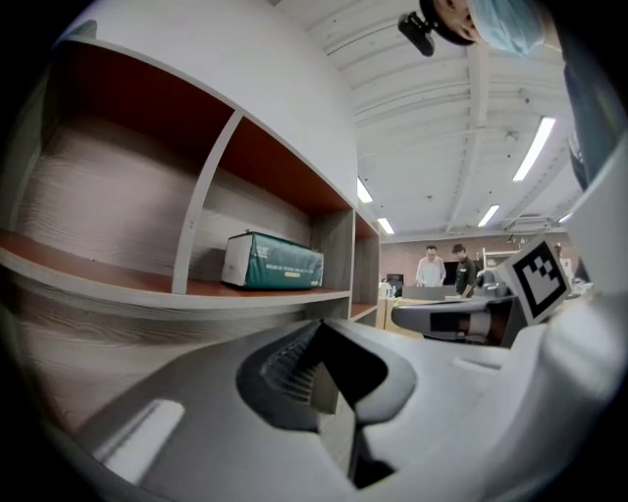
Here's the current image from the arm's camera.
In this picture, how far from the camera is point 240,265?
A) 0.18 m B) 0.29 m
A)

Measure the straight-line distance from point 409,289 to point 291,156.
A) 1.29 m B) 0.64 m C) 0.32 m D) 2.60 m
D)

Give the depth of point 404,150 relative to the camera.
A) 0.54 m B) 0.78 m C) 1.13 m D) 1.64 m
D)

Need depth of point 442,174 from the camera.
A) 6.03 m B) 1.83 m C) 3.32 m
B)

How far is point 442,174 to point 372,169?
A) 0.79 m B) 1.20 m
B)

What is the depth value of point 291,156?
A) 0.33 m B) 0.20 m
B)

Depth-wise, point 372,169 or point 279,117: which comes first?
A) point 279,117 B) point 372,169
A)

